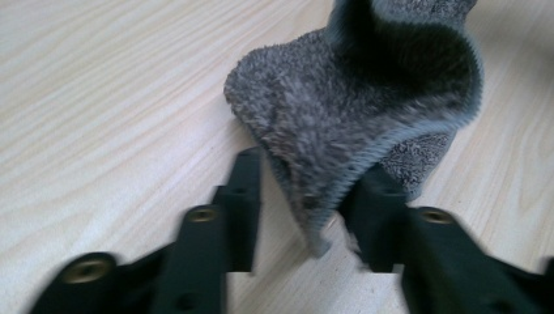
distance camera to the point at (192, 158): 15.9cm.
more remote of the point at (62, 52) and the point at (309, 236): The point at (62, 52).
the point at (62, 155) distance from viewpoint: 15.2cm.
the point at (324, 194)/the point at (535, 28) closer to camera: The point at (324, 194).
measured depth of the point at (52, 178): 14.5cm.
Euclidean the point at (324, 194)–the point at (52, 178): 14.2cm.
